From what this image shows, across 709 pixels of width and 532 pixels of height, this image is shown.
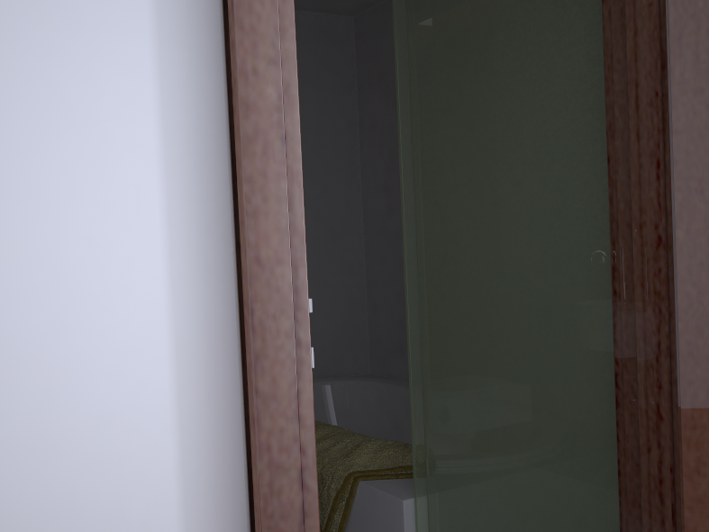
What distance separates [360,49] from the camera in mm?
4124

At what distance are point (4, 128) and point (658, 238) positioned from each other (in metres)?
1.03

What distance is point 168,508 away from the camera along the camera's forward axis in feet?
3.02

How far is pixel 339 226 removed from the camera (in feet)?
13.5

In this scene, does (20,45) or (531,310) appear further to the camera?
(531,310)

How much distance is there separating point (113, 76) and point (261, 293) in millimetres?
295

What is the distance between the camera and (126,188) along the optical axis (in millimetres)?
894

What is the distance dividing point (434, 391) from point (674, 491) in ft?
2.70

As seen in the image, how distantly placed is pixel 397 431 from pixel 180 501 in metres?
2.81

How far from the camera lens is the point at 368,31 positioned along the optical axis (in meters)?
4.06

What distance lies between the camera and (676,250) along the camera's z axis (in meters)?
1.31

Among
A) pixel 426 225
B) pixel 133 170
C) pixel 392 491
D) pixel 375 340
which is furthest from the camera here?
pixel 375 340

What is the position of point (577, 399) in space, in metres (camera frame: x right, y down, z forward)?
(0.47, 0.28, 1.71)

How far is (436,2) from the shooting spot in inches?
79.9

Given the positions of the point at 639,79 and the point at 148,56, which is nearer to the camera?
the point at 148,56

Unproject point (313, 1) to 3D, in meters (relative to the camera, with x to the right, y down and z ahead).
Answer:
(-0.20, -1.28, 3.86)

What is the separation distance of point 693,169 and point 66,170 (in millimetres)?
958

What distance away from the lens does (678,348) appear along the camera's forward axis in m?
1.35

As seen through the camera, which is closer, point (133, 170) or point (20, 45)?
point (20, 45)

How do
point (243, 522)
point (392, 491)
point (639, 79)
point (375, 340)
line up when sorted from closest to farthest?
1. point (243, 522)
2. point (639, 79)
3. point (392, 491)
4. point (375, 340)

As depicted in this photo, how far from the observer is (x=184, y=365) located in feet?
3.05

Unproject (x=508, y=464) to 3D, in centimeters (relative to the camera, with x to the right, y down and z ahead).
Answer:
(36, 47, 190)

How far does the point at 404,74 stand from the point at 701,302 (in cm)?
110
